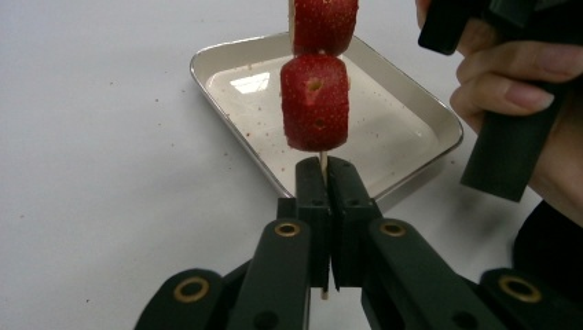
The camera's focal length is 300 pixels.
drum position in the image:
Not in this picture.
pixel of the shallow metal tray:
(237, 58)
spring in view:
No.
